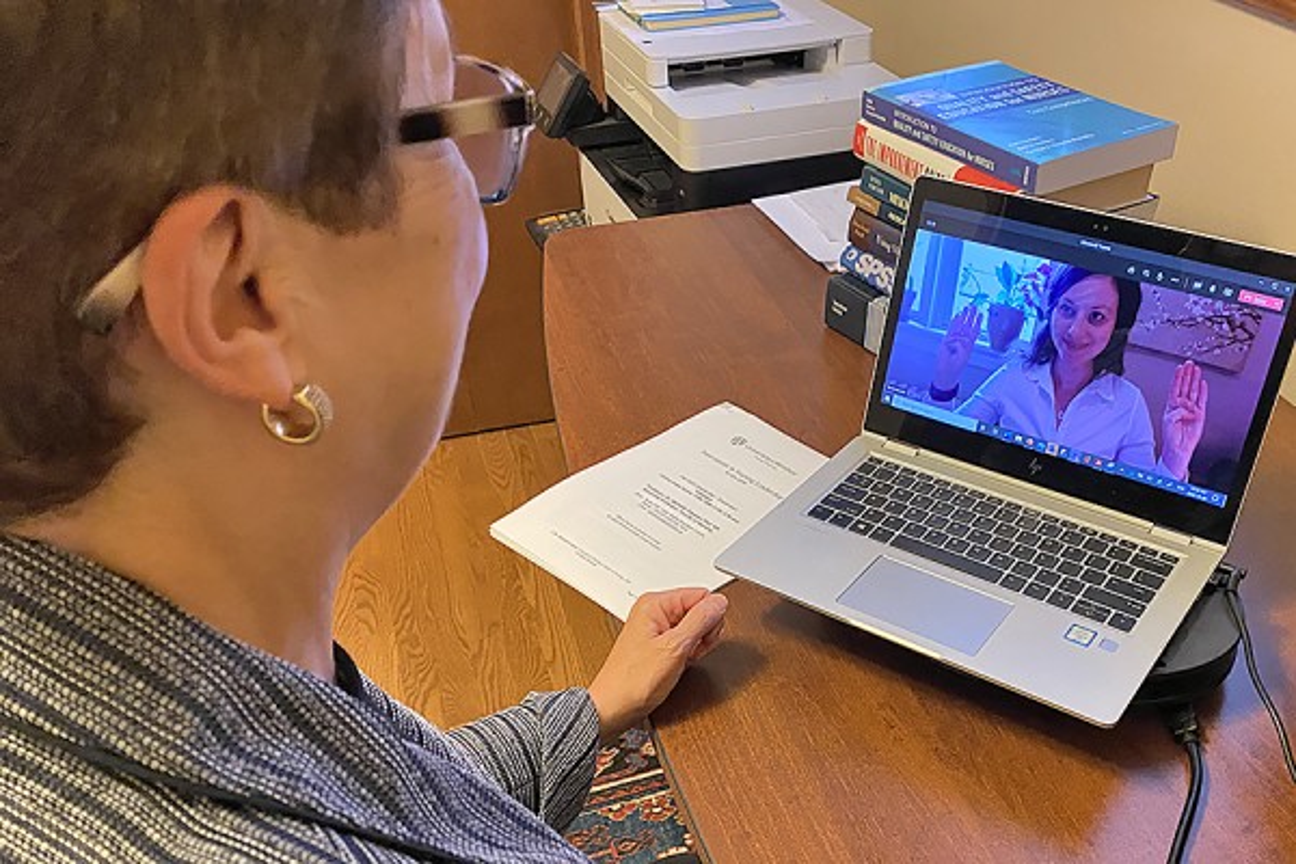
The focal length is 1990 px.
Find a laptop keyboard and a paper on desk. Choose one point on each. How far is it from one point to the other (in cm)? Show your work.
Laptop keyboard: at (1001, 543), depth ≈ 140.4 cm
Paper on desk: at (659, 506), depth ≈ 153.1 cm
Difference in the image plane ≈ 24.2 cm
Depth difference = 153.1 − 140.4 = 12.7 cm
Total distance = √(difference in the image plane² + depth difference²) = √(24.2² + 12.7²) = 27.3 cm
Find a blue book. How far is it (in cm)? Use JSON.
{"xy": [1020, 126], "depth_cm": 160.3}
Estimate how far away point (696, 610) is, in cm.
139.0
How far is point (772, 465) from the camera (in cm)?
156.6
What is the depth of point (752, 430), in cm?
161.1
